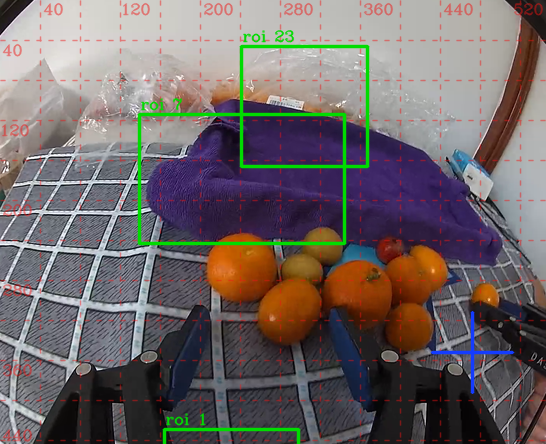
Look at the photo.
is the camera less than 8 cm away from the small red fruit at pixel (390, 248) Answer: no
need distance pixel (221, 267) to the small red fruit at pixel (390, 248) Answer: about 12.9 cm
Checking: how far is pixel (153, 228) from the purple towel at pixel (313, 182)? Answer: about 15.1 cm
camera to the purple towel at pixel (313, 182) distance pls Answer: about 22.8 cm
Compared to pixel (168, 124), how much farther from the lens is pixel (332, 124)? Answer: about 7.6 cm
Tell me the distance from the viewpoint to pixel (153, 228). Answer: about 14.9 cm
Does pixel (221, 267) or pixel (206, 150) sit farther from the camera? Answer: pixel (206, 150)
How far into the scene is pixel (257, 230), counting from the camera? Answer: about 15.8 cm
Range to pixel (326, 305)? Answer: about 12.1 cm
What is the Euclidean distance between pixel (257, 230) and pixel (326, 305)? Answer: about 6.7 cm
